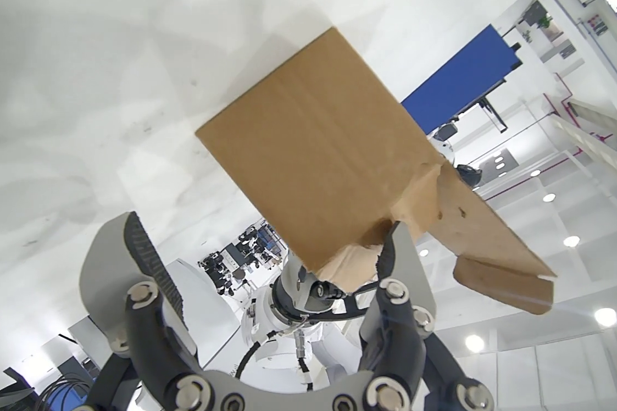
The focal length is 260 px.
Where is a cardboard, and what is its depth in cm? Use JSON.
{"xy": [320, 147], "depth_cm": 11.7}
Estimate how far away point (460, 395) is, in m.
0.069
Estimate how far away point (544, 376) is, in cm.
402.4
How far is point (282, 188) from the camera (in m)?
0.121
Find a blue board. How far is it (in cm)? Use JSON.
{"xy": [481, 65], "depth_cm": 77.7}
